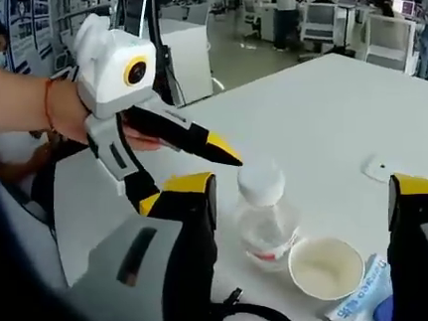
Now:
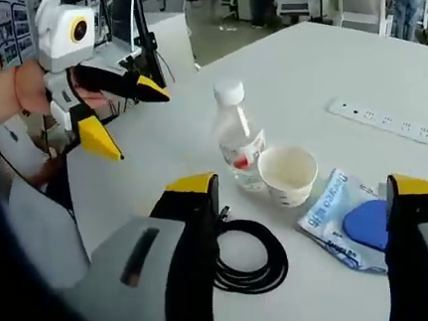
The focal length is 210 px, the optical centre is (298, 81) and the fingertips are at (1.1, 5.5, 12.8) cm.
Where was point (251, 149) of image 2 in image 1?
[283, 247]
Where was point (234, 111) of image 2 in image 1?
[269, 209]
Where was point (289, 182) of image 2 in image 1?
[324, 284]
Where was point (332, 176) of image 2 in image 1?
[370, 264]
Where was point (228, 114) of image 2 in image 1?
[260, 211]
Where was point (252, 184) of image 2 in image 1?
[274, 268]
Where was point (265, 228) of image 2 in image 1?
[282, 315]
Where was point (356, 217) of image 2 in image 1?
[391, 306]
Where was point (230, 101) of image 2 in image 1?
[268, 201]
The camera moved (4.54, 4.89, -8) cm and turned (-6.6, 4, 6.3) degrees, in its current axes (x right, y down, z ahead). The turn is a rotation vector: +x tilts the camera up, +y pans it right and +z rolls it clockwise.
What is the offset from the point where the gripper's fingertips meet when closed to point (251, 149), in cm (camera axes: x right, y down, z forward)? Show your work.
In image 1: (283, 247)
Lens distortion: too large to triangulate
Estimated depth ≈ 23.1 cm
Right of the camera ≈ -5.4 cm
Down from the camera ≈ 7.9 cm
From the fingertips = (right, down, depth) − fingertips = (-5.4, 7.9, 23.1) − (1.1, 5.5, 12.8) = (-6.5, 2.4, 10.3) cm
Would closing now pinch that exact spot? no
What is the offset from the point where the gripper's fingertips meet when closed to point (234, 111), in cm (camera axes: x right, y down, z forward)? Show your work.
In image 1: (269, 209)
Lens distortion: too large to triangulate
Estimated depth ≈ 21.7 cm
Right of the camera ≈ -6.8 cm
Down from the camera ≈ 3.2 cm
From the fingertips = (right, down, depth) − fingertips = (-6.8, 3.2, 21.7) − (1.1, 5.5, 12.8) = (-7.9, -2.3, 8.9) cm
Would closing now pinch that exact spot? no
